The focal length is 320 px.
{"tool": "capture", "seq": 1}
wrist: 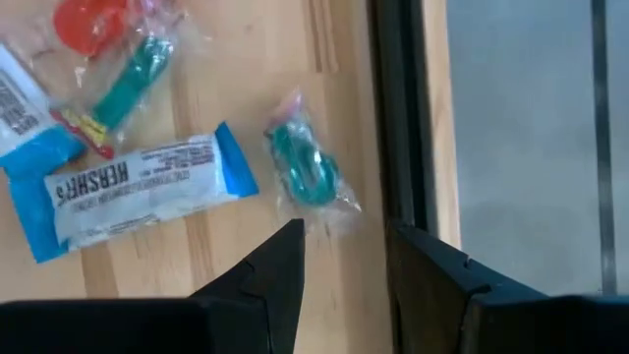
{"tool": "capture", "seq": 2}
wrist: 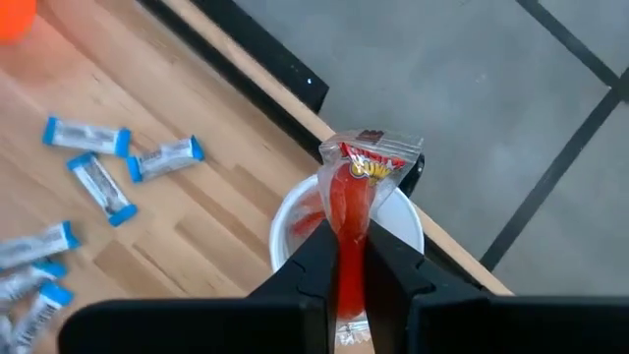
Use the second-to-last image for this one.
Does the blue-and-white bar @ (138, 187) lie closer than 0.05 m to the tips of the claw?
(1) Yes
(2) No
2
